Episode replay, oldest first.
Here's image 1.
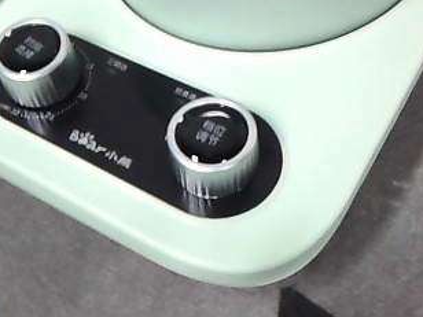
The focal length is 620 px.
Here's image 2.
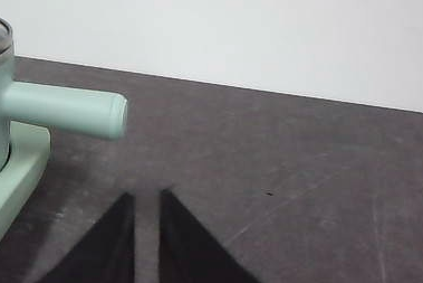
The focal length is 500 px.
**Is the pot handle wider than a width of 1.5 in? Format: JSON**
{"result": false}

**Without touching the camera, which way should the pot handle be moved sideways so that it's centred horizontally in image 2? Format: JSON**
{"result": "right"}

